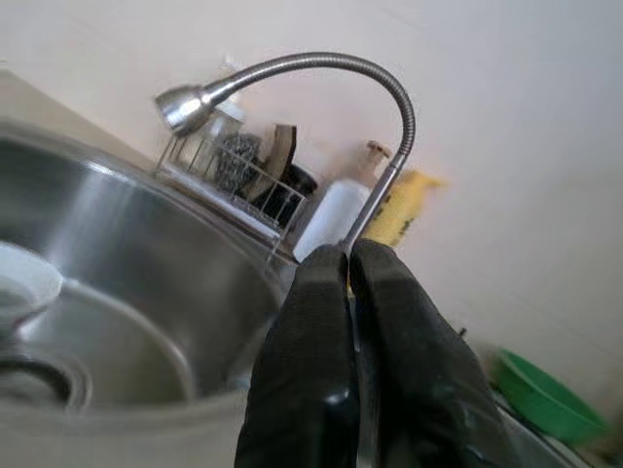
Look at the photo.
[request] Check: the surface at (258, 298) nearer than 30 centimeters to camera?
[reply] no
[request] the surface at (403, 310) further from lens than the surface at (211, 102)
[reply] no
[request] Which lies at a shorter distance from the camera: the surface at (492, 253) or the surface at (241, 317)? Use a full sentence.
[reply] From the camera's viewpoint, the closer of the surface at (492, 253) and the surface at (241, 317) is the surface at (241, 317).
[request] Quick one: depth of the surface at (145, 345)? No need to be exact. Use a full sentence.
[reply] From where the picture was taken, the surface at (145, 345) is about 49 centimeters away.
